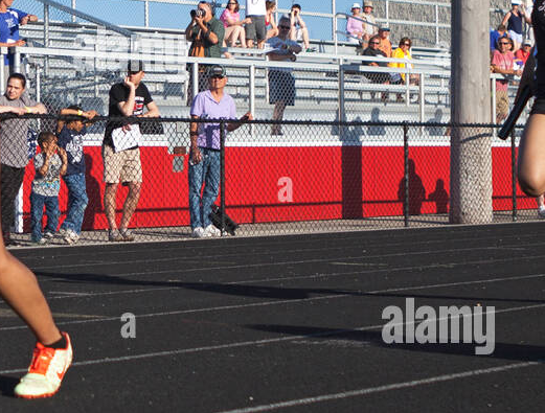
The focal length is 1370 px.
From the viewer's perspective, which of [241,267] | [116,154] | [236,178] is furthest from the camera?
[236,178]

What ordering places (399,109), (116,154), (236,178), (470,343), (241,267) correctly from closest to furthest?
(470,343) → (241,267) → (116,154) → (236,178) → (399,109)

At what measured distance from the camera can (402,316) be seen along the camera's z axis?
27.9 ft

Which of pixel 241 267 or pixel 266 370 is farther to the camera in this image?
pixel 241 267

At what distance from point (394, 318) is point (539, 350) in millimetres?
1540

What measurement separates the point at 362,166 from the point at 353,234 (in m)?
4.04

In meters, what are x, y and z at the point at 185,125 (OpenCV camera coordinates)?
(-1.16, -1.08, 18.40)

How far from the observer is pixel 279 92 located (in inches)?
836

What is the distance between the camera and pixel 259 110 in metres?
20.7

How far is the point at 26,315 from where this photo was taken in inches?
206

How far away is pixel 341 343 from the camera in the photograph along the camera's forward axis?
23.7 feet

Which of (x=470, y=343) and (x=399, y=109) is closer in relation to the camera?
(x=470, y=343)

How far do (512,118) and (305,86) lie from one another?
13529mm

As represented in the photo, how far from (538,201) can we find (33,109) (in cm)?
993

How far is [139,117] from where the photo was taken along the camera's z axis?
15490 millimetres

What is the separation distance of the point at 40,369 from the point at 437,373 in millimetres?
1831

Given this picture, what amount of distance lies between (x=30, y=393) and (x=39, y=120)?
11135mm

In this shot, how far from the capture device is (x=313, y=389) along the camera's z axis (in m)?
5.81

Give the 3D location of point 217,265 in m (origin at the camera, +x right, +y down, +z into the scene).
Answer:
(-0.51, 0.53, 12.53)

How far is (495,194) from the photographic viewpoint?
23.1 m

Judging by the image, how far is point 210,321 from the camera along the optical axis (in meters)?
8.20

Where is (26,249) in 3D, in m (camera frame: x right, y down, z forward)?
(-2.60, 0.46, 14.41)

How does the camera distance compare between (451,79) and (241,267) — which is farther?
(451,79)
